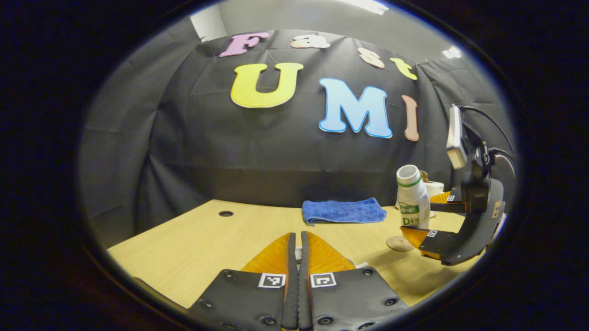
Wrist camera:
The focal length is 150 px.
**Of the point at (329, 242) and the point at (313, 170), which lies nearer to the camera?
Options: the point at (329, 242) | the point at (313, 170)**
the point at (329, 242)

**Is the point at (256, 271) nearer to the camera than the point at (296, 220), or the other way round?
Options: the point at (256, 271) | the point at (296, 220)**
the point at (256, 271)

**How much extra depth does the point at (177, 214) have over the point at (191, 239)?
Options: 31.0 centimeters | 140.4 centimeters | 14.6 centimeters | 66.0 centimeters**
31.0 centimeters

